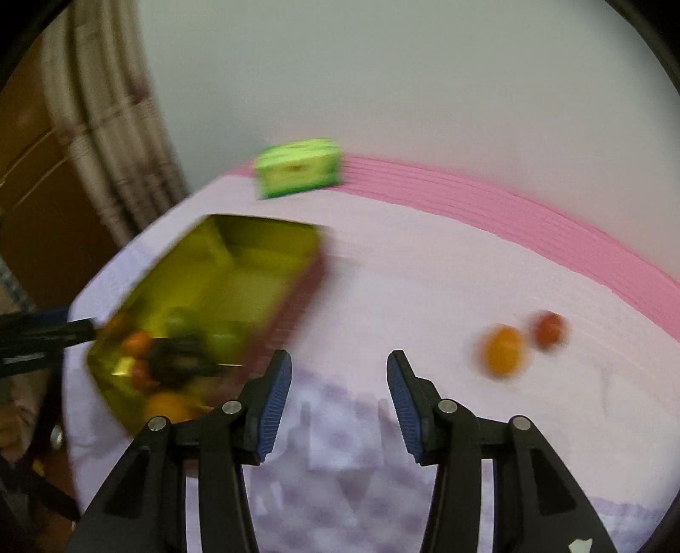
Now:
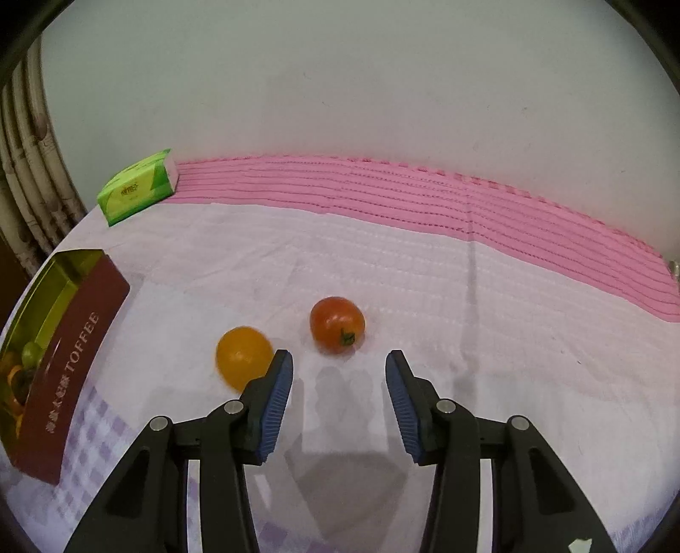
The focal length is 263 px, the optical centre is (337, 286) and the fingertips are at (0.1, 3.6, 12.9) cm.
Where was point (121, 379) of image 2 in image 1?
[352, 362]
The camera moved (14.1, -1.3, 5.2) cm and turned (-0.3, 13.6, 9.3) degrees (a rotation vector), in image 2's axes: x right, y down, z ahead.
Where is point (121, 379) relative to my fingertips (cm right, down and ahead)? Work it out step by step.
Match in image 1: (352, 362)
Lens distortion: too large to triangulate
Estimated depth ≈ 13.9 cm
Right of the camera ≈ -16.5 cm
Down from the camera ≈ 7.1 cm
Offset = (right, down, depth) - fingertips = (-16.5, 7.1, 13.9) - (0.1, 3.6, 12.9) = (-16.6, 3.5, 1.0) cm
If I closed now, would that point be between the fingertips? no
